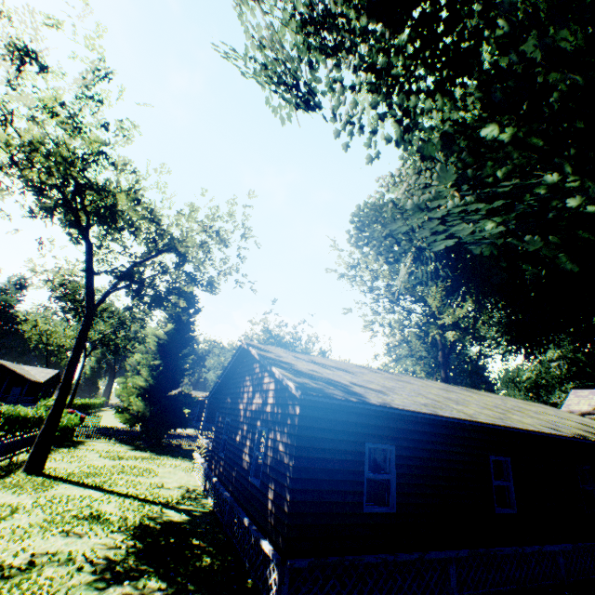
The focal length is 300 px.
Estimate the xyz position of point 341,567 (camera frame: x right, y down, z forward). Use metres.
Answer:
(1.04, 6.35, 6.99)

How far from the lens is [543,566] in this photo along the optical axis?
9.55 m

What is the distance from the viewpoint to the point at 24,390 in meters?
43.0

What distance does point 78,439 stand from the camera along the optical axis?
84.6 ft

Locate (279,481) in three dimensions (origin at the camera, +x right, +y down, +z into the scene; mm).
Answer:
(-461, 4670, 7566)

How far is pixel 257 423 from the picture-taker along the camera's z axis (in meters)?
10.2

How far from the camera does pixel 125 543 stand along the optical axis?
28.3ft

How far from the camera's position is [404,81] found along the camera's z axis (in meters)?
7.95

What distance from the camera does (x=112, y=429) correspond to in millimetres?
26922

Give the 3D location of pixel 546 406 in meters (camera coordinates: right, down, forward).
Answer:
(15.92, 6.99, 19.05)

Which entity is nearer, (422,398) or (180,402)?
(422,398)

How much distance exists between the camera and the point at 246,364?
44.1ft

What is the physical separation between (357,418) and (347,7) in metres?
10.9

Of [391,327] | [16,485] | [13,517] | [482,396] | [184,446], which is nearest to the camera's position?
[13,517]

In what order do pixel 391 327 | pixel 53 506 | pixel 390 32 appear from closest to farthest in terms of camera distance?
1. pixel 390 32
2. pixel 53 506
3. pixel 391 327

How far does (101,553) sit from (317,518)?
19.6 feet

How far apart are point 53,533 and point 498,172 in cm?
1467

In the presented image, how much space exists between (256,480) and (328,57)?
11.9 m

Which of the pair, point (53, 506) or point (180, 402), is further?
point (180, 402)

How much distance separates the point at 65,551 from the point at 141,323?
4611cm

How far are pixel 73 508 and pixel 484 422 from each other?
14.1 metres

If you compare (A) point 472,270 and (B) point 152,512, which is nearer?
(B) point 152,512

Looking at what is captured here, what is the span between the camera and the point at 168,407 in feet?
88.4
